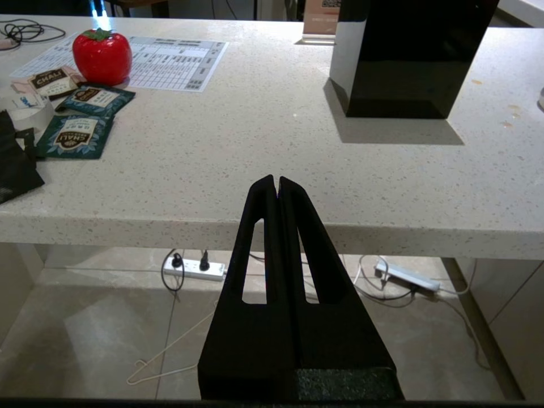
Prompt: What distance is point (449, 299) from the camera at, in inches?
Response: roughly 52.8 inches

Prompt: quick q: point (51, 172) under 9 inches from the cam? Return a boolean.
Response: false

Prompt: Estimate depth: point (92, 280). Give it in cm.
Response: roughly 133.9 centimetres

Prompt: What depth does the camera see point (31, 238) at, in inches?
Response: roughly 12.9 inches

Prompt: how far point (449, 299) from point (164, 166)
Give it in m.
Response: roughly 1.277 metres

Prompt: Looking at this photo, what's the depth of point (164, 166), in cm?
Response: roughly 37.9 centimetres

